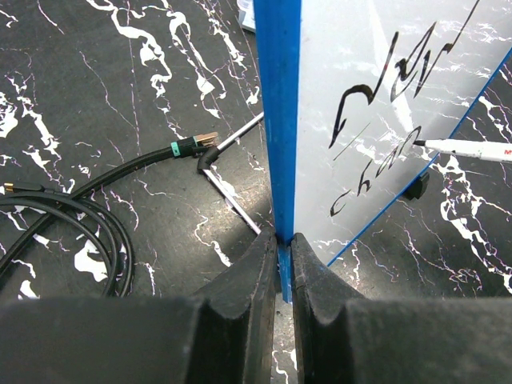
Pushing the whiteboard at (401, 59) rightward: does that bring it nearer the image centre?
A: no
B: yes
A
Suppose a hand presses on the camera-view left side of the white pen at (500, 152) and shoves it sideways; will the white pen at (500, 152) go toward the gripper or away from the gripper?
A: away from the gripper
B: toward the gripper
A
